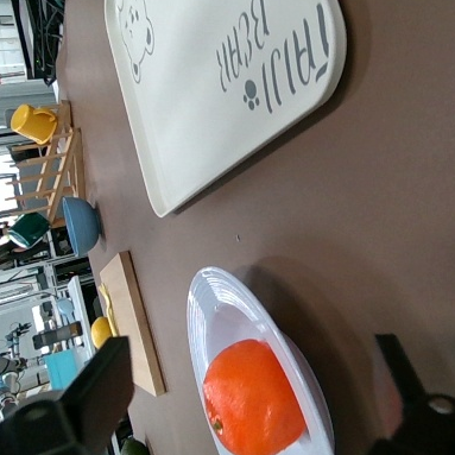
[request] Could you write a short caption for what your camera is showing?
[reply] A sideways view of a brown table with a fruit in a white dish, a bear-themed tray and some kitchenware.
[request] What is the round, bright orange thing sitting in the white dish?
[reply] An orange citrus fruit
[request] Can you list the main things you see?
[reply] I see a white tray with a bear design, an orange fruit in a white dish, a wooden board, a blue bowl, a wooden rack, a yellow mug and a green mug, with lab equipment behind them.
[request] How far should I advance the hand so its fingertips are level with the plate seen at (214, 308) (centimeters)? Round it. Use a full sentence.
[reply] Along the tool axis, the plate seen at (214, 308) sits beyond the tool tip by 19 cm.
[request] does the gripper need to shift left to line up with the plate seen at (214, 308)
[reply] yes
